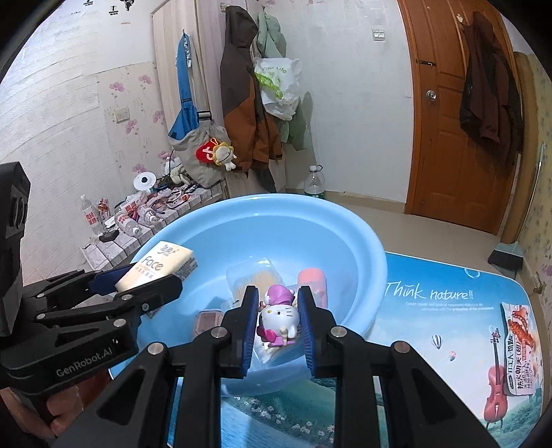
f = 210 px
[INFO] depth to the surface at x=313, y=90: 47.3 inches
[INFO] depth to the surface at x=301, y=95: 49.7 inches
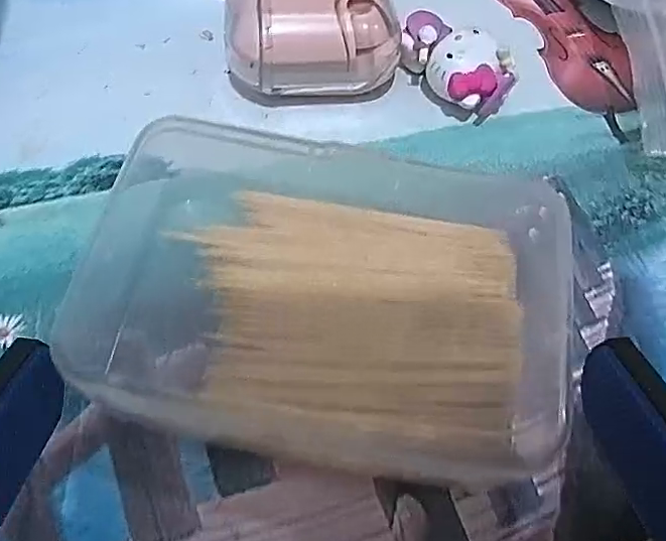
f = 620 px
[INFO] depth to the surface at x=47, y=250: 5.5 inches
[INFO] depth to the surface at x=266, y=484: 4.7 inches
